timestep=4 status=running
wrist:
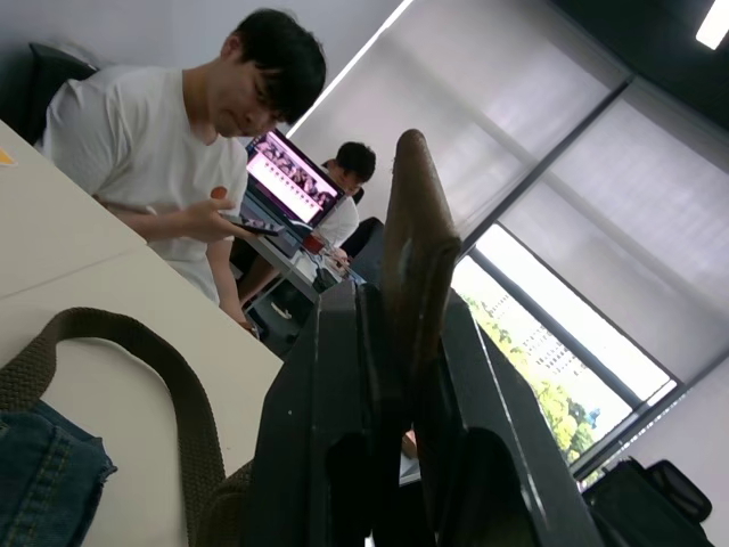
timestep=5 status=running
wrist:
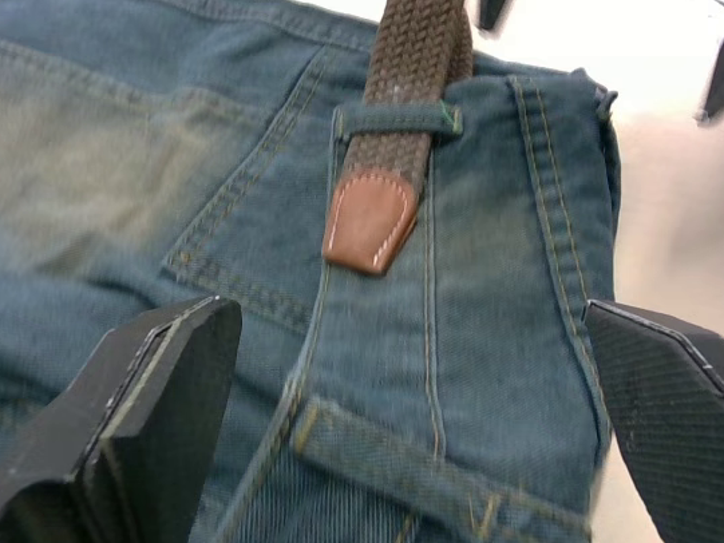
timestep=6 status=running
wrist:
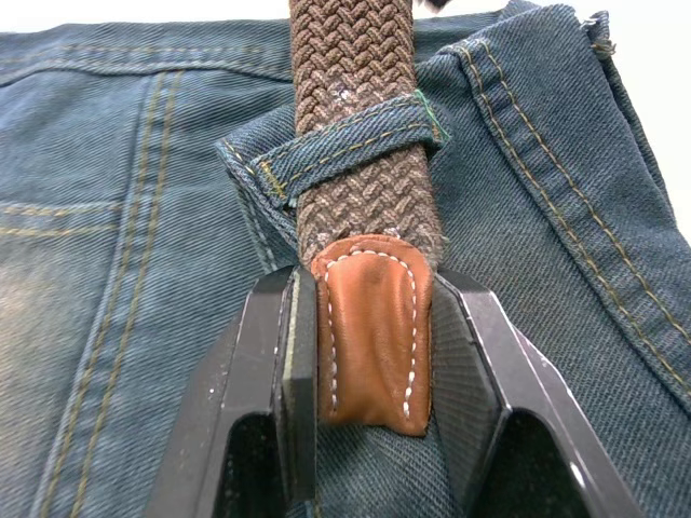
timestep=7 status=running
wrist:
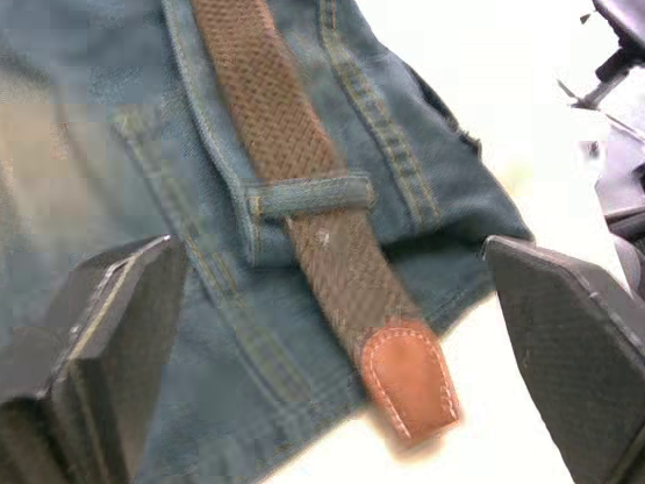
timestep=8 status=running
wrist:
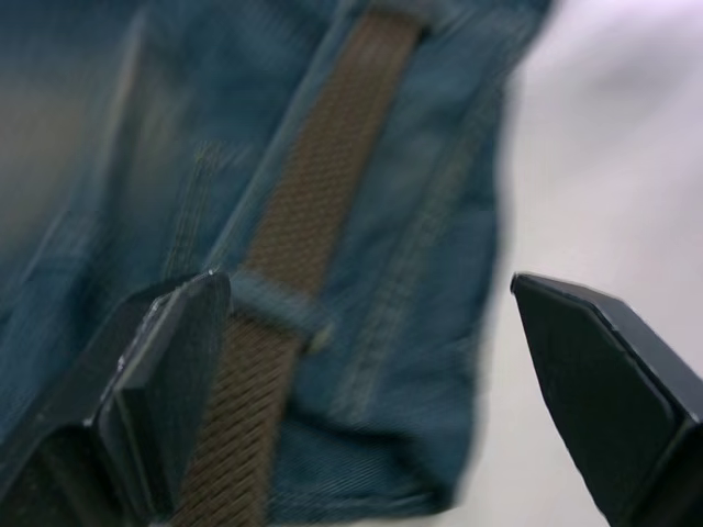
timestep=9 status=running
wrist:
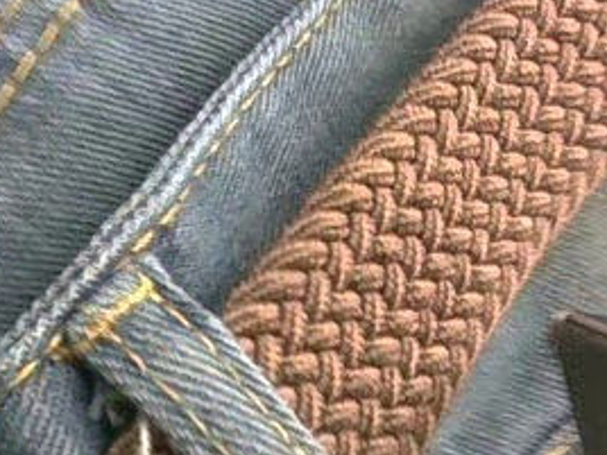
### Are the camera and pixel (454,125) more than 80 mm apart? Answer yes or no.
yes

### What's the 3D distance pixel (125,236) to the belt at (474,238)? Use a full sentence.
The 3D distance between pixel (125,236) and the belt at (474,238) comes to 40 mm.

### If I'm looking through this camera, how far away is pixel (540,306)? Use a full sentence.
The camera is separated from pixel (540,306) by 125 mm.

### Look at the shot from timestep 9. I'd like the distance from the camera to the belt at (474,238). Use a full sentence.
Along the camera's viewing axis, the belt at (474,238) is 105 mm out.

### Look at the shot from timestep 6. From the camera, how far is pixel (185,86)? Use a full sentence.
Pixel (185,86) is at a depth of 129 mm.

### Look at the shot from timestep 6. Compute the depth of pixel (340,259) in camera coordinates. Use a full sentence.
By my estimate, pixel (340,259) is 90 mm from the camera.

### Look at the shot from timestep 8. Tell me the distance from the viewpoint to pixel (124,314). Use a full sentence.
The camera's distance to pixel (124,314) comes out to 69 mm.

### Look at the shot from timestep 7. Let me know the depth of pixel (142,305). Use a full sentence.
The scene depth at pixel (142,305) is 72 mm.

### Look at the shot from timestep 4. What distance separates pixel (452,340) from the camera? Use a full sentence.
By my estimate, pixel (452,340) is 68 mm from the camera.

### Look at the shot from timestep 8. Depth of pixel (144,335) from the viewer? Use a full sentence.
The distance between the lens and pixel (144,335) is 65 mm.

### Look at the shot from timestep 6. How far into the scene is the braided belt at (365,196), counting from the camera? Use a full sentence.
By my estimate, the braided belt at (365,196) is 95 mm from the camera.

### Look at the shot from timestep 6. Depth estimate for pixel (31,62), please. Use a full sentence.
Measured from the camera, pixel (31,62) is 138 mm away.

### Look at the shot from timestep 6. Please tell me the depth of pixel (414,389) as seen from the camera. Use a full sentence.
The distance between the lens and pixel (414,389) is 82 mm.

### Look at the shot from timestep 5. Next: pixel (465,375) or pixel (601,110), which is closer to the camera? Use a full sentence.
Comparing pixel (465,375) and pixel (601,110), the smaller distance from the camera belongs to pixel (465,375).

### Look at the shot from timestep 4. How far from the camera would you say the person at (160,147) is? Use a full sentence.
Along the camera's viewing axis, the person at (160,147) is 884 mm out.

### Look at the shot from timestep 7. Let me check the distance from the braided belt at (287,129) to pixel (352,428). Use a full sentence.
Between the braided belt at (287,129) and pixel (352,428), the distance is 147 mm.

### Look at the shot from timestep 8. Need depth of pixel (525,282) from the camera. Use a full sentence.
Relative to the camera, pixel (525,282) sits at a depth of 98 mm.

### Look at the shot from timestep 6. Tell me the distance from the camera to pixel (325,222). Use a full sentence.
In camera coordinates, pixel (325,222) has a depth of 94 mm.

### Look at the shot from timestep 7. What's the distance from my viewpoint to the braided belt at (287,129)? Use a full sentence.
The picture puts the braided belt at (287,129) at a depth of 238 mm.

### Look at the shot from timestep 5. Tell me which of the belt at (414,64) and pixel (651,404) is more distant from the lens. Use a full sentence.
Of the pair the belt at (414,64) and pixel (651,404), the one farther out is the belt at (414,64).

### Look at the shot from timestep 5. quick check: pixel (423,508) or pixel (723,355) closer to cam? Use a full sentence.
Between pixel (423,508) and pixel (723,355), the one that comes first in depth is pixel (723,355).

